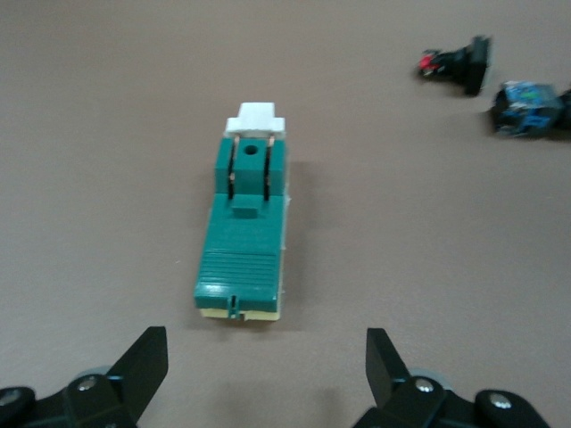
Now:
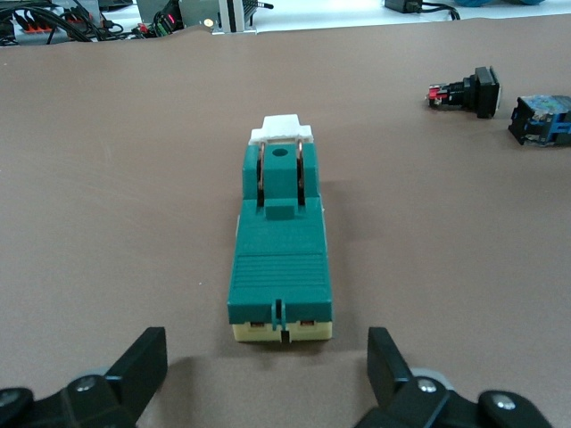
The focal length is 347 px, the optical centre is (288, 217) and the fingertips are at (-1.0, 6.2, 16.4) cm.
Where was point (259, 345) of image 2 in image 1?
[220, 321]
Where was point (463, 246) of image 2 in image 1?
[412, 241]
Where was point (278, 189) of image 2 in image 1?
[247, 185]
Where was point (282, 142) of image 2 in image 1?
[255, 134]
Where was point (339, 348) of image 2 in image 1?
[284, 328]
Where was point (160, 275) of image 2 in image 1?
[141, 251]
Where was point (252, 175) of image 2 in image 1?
[224, 172]
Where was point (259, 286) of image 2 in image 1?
[220, 282]
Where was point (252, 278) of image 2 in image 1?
[215, 274]
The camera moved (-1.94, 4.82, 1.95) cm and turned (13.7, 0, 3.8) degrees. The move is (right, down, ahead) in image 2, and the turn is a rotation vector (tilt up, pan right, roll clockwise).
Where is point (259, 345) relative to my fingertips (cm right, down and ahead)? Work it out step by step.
In image 1: (220, 321)
Lens distortion: small
Corrected for the turn = (220, 321) rotated by (-13.7, 0, -3.8) degrees = (223, 425)
Shift in y = 425 - 345 = 80 px
Pixels from centre = 425 - 217 = 208 px
Depth = (focal length · move down - pixels from centre · move ahead) / shift = (347 · 4.82 - 208 · 1.95) / 80 = (1672.54 - 405.6) / 80 = 1266.94 / 80 = 15.8 cm
Right of the camera = (x - centre x) · depth / focal length = (259 - 288) · 15.8 / 347 = -1.3 cm
Down from the camera = (y - centre y) · depth / focal length = (345 - 217) · 15.8 / 347 = 5.8 cm
From the fingertips = (right, down, depth) - fingertips = (-1.3, 5.8, 15.8) - (-1.0, 6.2, 16.4) = (-0.3, -0.4, -0.6) cm
Between the fingers? yes
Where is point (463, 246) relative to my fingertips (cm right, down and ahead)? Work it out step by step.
In image 1: (412, 241)
Lens distortion: small
Corrected for the turn = (412, 241) rotated by (-13.7, 0, -3.8) degrees = (422, 319)
Shift in y = 319 - 246 = 73 px
Pixels from centre = 319 - 217 = 102 px
Depth = (focal length · move down - pixels from centre · move ahead) / shift = (347 · 4.82 - 102 · 1.95) / 73 = (1672.54 - 198.9) / 73 = 1473.64 / 73 = 20.2 cm
Right of the camera = (x - centre x) · depth / focal length = (463 - 288) · 20.2 / 347 = 10.2 cm
Down from the camera = (y - centre y) · depth / focal length = (246 - 217) · 20.2 / 347 = 1.7 cm
From the fingertips = (right, down, depth) - fingertips = (10.2, 1.7, 20.2) - (-1.0, 6.2, 16.4) = (11.2, -4.5, 3.8) cm
Between the fingers? no
